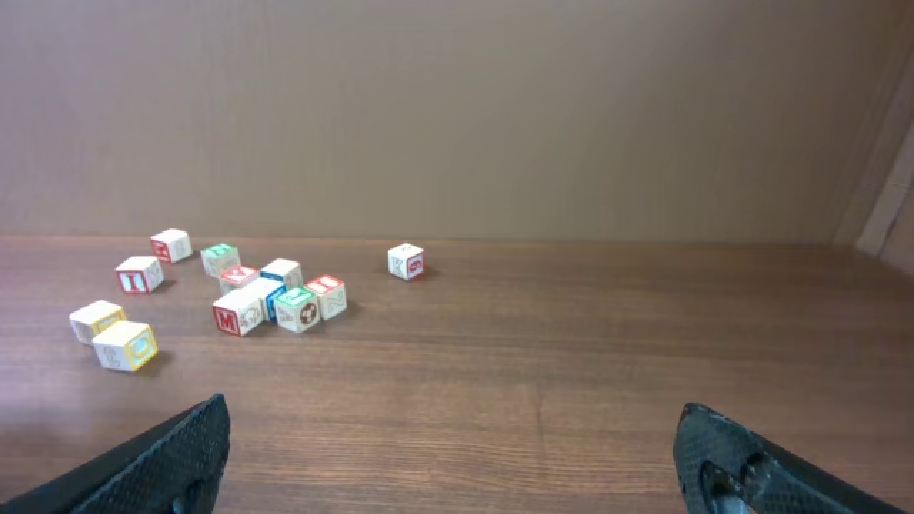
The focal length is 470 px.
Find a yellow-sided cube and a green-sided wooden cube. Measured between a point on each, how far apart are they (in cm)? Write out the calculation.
Yellow-sided cube: pixel (124, 344), depth ≈ 37.4 cm
Green-sided wooden cube: pixel (296, 301), depth ≈ 42.9 cm
Offset in the image plane ≈ 12.6 cm
Depth offset = 42.9 − 37.4 = 5.5 cm
Distance = √(offset in the image plane² + depth offset²) = √(12.6² + 5.5²) = 13.7 cm
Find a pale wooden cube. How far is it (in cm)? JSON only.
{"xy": [96, 316], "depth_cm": 40.7}
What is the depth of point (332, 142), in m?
0.589
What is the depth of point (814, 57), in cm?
54.0
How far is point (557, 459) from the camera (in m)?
0.309
